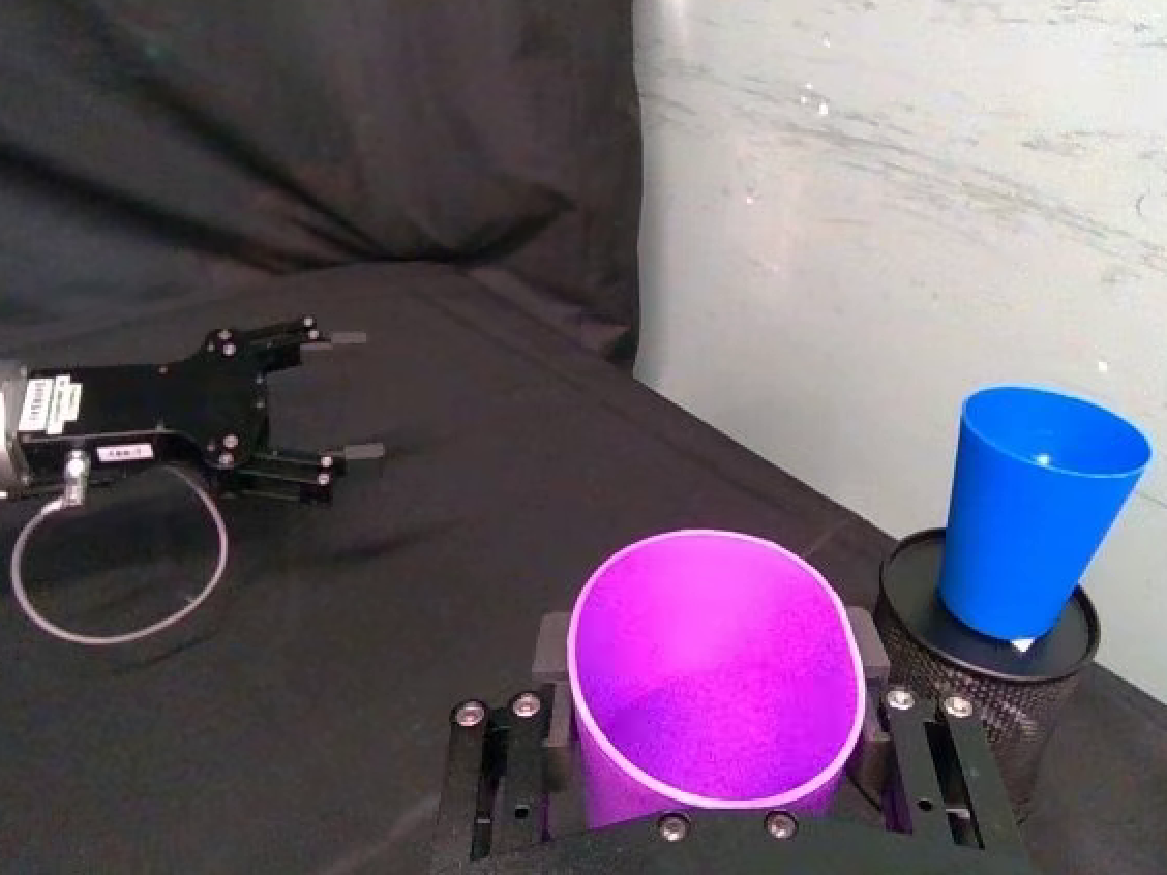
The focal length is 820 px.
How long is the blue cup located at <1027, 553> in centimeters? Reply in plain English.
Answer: Estimated 9.3 cm.
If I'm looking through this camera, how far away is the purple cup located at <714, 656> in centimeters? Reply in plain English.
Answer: That's 17.1 cm.
